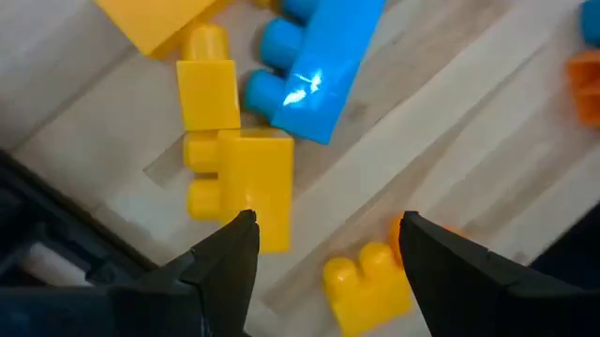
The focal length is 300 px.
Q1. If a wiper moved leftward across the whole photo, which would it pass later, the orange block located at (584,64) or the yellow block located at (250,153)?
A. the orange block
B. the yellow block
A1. B

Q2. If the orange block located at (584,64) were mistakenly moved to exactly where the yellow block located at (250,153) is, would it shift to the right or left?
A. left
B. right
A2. A

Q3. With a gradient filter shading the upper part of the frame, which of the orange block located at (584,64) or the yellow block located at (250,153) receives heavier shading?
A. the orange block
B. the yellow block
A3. A

